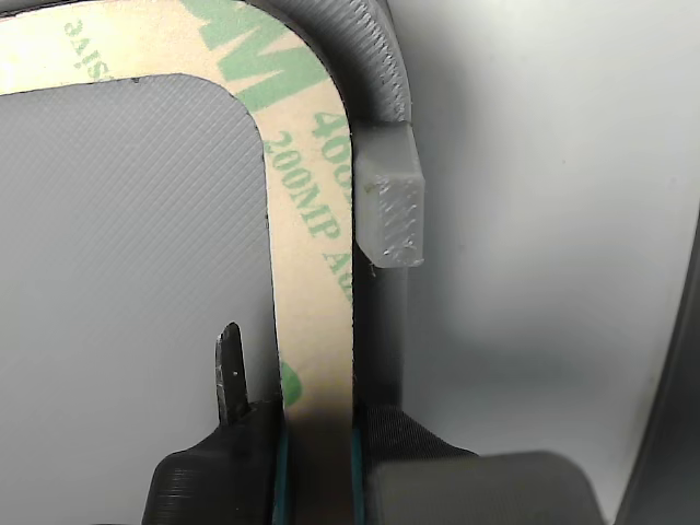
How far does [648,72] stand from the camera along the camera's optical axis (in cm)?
15.0

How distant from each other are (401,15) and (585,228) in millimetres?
66

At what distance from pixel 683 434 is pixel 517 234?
88mm

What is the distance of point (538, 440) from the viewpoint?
0.204 meters

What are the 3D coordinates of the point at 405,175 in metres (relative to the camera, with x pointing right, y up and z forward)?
(0.005, 0.013, 0.092)

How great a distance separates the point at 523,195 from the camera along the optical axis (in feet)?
0.541

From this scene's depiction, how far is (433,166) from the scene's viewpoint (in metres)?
0.161

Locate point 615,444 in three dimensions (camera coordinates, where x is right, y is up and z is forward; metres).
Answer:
(0.074, -0.049, 0.206)

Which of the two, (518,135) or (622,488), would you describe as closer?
(518,135)

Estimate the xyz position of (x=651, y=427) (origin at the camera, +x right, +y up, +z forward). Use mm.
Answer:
(85, -43, 203)

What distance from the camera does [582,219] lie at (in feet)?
0.552

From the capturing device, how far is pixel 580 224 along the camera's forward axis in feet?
0.555

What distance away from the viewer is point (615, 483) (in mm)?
215

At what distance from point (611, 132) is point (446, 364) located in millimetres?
72

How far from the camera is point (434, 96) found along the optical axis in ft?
0.500

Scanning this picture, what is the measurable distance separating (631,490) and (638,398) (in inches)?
1.58

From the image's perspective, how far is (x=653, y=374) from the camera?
193mm

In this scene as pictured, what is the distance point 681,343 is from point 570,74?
0.272 feet

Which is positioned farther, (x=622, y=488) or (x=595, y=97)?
(x=622, y=488)
